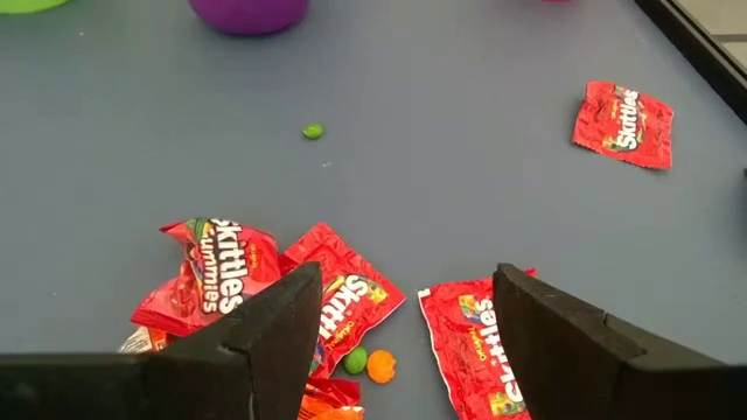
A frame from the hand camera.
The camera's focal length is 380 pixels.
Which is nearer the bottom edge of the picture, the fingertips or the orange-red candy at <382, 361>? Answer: The orange-red candy at <382, 361>.
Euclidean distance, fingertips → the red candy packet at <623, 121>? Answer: About 28.9 centimetres.
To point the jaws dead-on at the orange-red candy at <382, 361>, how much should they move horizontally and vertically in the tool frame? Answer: 0.7 centimetres left; 9.0 centimetres down.
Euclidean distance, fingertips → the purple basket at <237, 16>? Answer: About 31.8 centimetres.
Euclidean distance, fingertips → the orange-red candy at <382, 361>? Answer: About 11.2 centimetres.
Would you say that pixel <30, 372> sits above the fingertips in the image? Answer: No.
